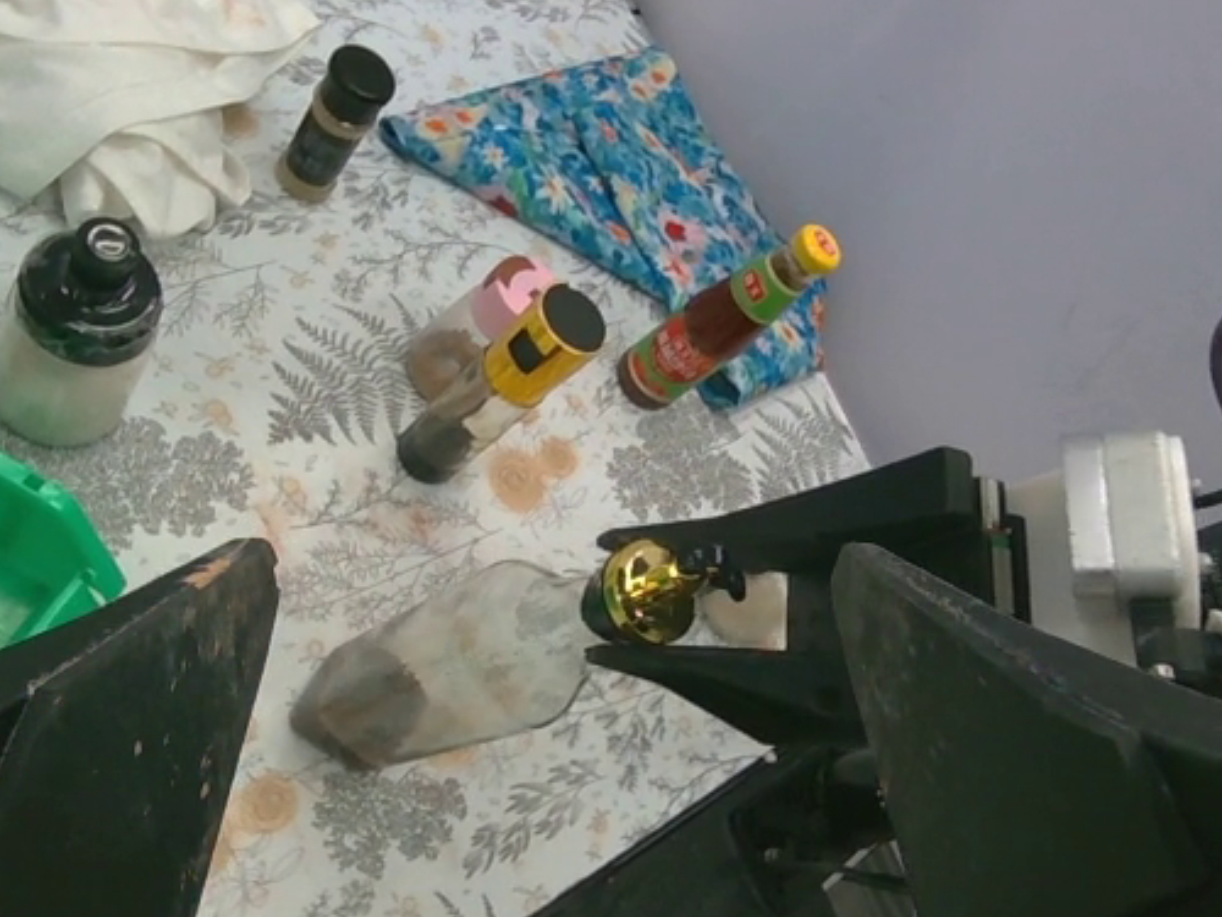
Estimate the distance from the camera to the white cloth at pixel 69,42.
around 19.9 inches
need width of the dark bottle at pixel 355,86
around 1.4 inches
Guess how far the pink-capped jar at pixel 475,319 is from the lens.
around 22.2 inches
For the dark bottle at pixel 355,86 and the green tray at pixel 8,563, which is farther from the camera?
the dark bottle
